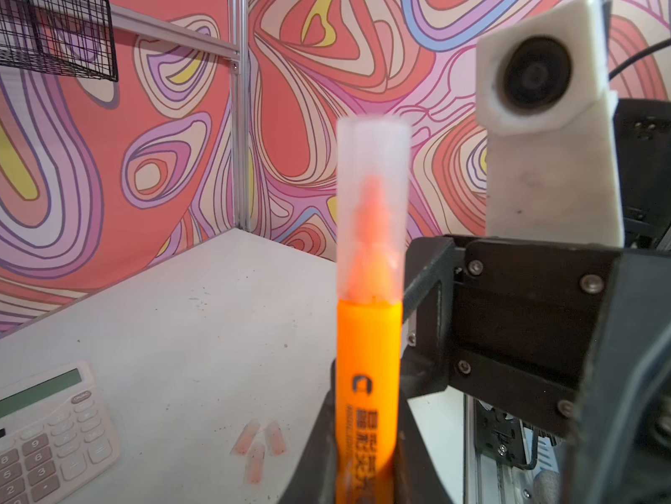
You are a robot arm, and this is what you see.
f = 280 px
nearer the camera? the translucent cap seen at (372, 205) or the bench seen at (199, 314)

the translucent cap

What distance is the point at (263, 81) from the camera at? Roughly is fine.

77 cm

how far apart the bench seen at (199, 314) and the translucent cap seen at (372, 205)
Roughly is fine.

59 cm

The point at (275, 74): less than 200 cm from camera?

yes

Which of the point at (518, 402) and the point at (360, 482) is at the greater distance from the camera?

the point at (518, 402)

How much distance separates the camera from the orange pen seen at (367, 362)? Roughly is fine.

6 cm

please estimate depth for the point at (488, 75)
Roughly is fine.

10 cm

